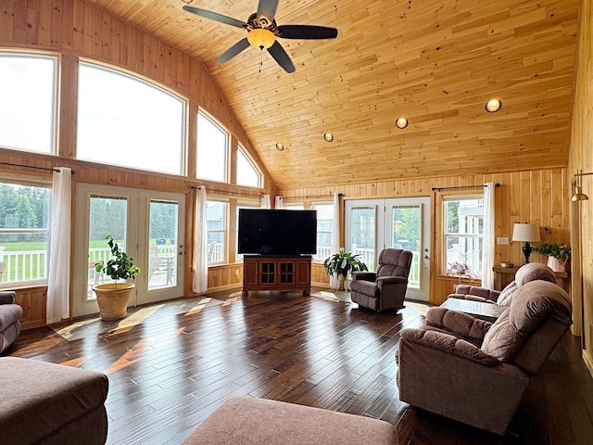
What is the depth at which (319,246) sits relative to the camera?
304 inches

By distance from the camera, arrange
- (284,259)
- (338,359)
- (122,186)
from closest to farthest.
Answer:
(338,359) → (122,186) → (284,259)

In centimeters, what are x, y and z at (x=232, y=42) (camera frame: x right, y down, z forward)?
(-109, -306, 523)

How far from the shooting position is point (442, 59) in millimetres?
4129

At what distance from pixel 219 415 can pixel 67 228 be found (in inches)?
170

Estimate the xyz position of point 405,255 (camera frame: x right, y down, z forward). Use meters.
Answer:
(1.97, 0.60, 5.58)

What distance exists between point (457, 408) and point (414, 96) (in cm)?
416

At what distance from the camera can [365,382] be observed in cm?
287

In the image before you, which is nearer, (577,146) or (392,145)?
(577,146)

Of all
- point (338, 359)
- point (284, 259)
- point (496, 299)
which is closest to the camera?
point (338, 359)

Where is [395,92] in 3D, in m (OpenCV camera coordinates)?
(1.53, -2.01, 4.77)

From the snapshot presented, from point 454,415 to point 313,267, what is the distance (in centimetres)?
546

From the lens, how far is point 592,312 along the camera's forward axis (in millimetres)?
2996

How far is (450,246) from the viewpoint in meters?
5.88

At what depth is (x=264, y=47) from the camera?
10.1 ft

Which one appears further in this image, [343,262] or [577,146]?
[343,262]

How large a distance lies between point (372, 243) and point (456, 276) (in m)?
1.77

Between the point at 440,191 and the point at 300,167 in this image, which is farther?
the point at 300,167

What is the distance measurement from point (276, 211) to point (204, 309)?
2485mm

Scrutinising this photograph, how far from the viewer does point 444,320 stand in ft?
9.56

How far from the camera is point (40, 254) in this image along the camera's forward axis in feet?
14.7

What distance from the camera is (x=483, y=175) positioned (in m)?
5.46

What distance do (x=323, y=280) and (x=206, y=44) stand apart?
5.46 m
